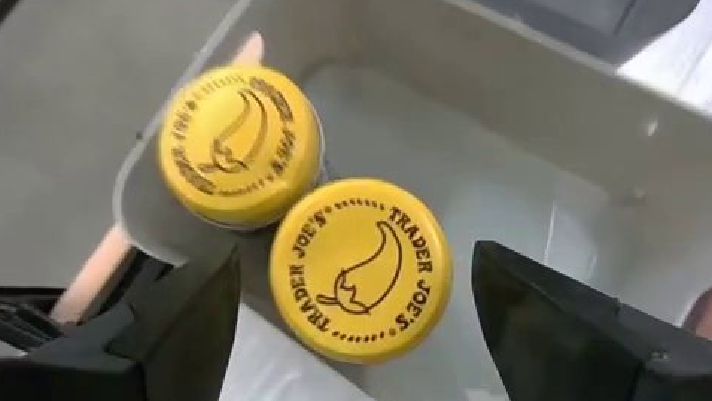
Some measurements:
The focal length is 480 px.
depth from camera for the point at <481, 58>
[m] Roughly is fine.

roughly 0.20 metres

Quick sanity check: the point at <596, 91> more than 0.34 metres out from the camera?

nope

How far off is the point at <626, 17> from whoever took this picture? [m] Roughly is fine.

roughly 0.24 metres

Estimate the camera's range to the point at <84, 216>. [m] Roughly is fine.

roughly 0.98 metres

Check whether the distance from the camera to the point at <620, 398> is below 0.16 metres.

yep

Is the camera closer to the point at <499, 72> than to the point at <388, 285>?

nope

need distance the point at <596, 91> to the point at <626, 17>
[m] Roughly is fine.

roughly 0.09 metres

